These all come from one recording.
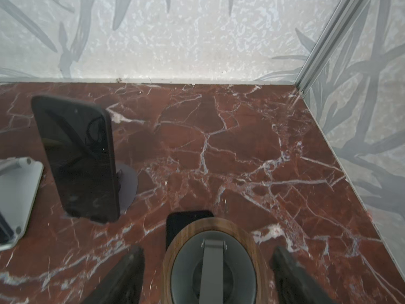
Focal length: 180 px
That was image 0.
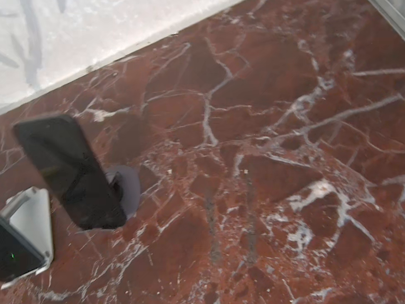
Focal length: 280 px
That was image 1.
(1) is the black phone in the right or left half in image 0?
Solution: left
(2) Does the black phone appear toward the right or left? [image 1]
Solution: left
